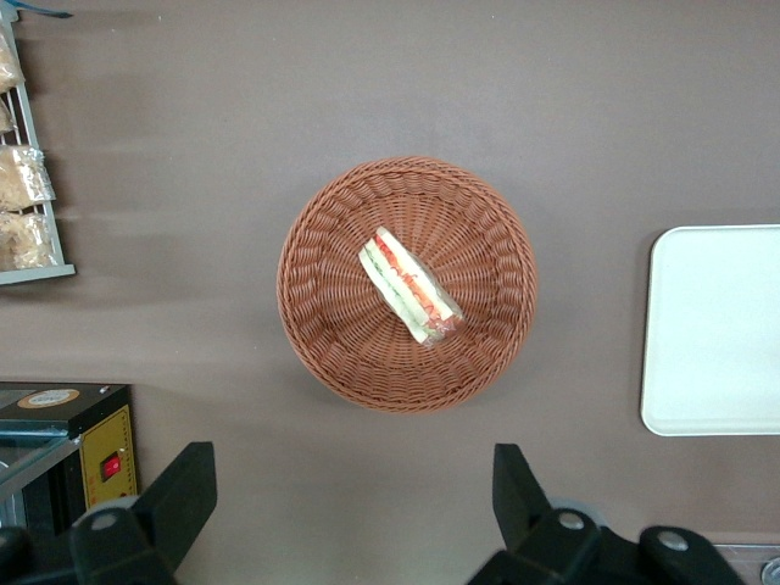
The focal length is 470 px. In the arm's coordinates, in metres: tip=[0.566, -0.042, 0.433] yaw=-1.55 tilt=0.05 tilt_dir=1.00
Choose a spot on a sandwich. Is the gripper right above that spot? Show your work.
Sandwich: at (410, 287)
Spot straight below the gripper: (394, 304)
Gap right in the image ≈ 0.016 m
Gap up in the image ≈ 0.019 m
Image right, in the arm's axes = (cos(yaw), sin(yaw)) = (cos(-1.55), sin(-1.55)) = (0.021, -1.000)
Image up, in the arm's axes = (-sin(yaw), cos(yaw)) = (1.000, 0.021)
Move = gap right * image right + gap up * image up = 0.016 * (0.021, -1.000) + 0.019 * (1.000, 0.021) = (0.019, -0.016) m
Goal = tip + move = (0.566, -0.042) + (0.019, -0.016) = (0.585, -0.058) m
Distance to move = sqrt(0.019^2 + (-0.016)^2) = 0.025 m
Lined up (within 0.02 m)? 0.025 >= 0.02, so no
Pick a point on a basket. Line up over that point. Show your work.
Basket: at (318, 328)
Spot straight below the gripper: (394, 304)
Gap right in the image ≈ -0.096 m
Gap up in the image ≈ -0.040 m
Image right, in the arm's axes = (cos(yaw), sin(yaw)) = (cos(-1.55), sin(-1.55)) = (0.021, -1.000)
Image up, in the arm's axes = (-sin(yaw), cos(yaw)) = (1.000, 0.021)
Move = gap right * image right + gap up * image up = -0.096 * (0.021, -1.000) + (-0.040) * (1.000, 0.021) = (-0.042, 0.095) m
Goal = tip + move = (0.566, -0.042) + (-0.042, 0.095) = (0.524, 0.053) m
Distance to move = sqrt((-0.042)^2 + 0.095^2) = 0.104 m
Lined up to begin with (within 0.02 m)? 0.104 >= 0.02, so no
